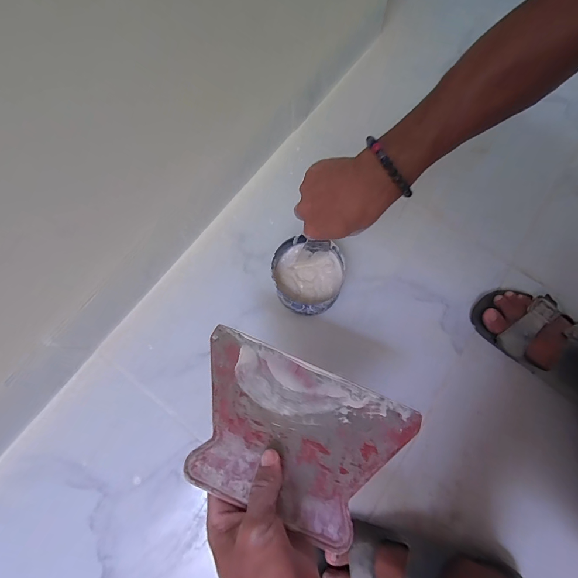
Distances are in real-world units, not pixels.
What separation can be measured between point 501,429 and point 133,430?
0.521m

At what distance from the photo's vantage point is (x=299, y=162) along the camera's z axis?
1.916ft

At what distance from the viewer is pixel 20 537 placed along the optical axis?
466 mm

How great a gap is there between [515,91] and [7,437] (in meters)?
0.718

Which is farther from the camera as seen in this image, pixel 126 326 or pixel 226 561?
pixel 126 326

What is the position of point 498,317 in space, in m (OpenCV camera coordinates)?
(0.316, 0.043, 0.478)

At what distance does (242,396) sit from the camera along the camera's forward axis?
0.317 m

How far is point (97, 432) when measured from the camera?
494 mm

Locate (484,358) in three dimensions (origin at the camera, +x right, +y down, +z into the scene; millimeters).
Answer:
(300, 106, 491)

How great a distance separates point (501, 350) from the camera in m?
0.489

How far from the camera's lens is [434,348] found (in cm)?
50.2

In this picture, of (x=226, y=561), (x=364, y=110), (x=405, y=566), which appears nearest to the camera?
(x=226, y=561)

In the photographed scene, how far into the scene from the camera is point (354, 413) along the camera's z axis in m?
0.320

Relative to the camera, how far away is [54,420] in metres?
0.497

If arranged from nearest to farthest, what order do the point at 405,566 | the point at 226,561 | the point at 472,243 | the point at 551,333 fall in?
the point at 226,561 → the point at 405,566 → the point at 551,333 → the point at 472,243

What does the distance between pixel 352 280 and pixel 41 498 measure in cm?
52.1

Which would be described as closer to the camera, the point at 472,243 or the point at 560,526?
the point at 560,526

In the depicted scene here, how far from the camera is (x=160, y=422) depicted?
493mm

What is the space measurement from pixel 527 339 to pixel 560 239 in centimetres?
20.7

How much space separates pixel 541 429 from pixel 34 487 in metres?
0.698

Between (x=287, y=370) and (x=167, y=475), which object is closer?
(x=287, y=370)

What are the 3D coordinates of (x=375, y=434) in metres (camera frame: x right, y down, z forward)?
(0.083, 0.135, 0.312)

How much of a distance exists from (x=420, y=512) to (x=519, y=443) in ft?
0.553
